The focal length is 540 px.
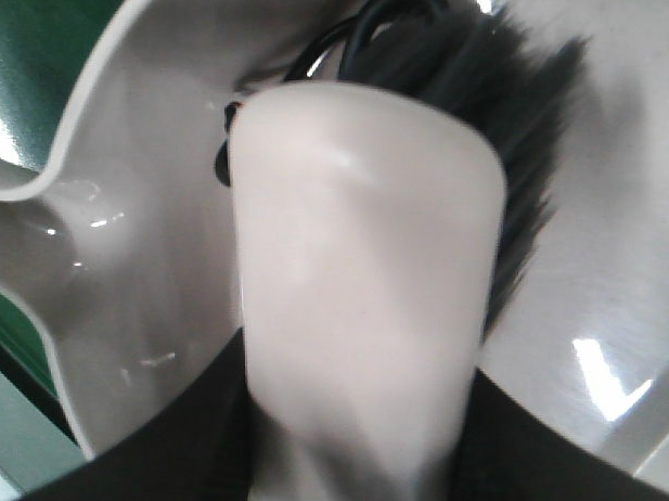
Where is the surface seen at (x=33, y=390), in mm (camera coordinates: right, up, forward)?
(-146, -68, 267)

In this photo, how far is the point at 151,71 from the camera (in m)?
0.12

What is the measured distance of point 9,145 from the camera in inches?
9.15

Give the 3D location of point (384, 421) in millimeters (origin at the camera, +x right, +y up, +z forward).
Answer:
(8, -27, 86)

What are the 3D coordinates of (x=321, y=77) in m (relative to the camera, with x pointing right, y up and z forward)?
(-0.004, 0.050, 0.155)

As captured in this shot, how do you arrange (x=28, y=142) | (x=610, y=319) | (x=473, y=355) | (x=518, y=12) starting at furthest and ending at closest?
(x=28, y=142)
(x=610, y=319)
(x=518, y=12)
(x=473, y=355)

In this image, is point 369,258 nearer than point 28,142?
Yes

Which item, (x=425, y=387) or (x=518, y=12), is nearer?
(x=425, y=387)

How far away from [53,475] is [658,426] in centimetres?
26.0

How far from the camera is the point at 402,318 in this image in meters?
0.08

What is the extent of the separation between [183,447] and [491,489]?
4.2cm

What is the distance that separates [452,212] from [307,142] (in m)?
0.02

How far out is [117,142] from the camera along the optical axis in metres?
0.13

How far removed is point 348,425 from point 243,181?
43mm

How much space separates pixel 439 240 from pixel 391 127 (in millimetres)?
18

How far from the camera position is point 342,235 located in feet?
0.26

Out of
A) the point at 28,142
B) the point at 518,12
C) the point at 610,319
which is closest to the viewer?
the point at 518,12

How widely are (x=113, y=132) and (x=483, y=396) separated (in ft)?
0.33

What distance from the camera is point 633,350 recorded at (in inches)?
5.87

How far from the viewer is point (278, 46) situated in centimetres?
15.0

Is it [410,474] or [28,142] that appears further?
[28,142]

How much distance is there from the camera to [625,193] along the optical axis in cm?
13.7

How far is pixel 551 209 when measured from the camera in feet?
0.48
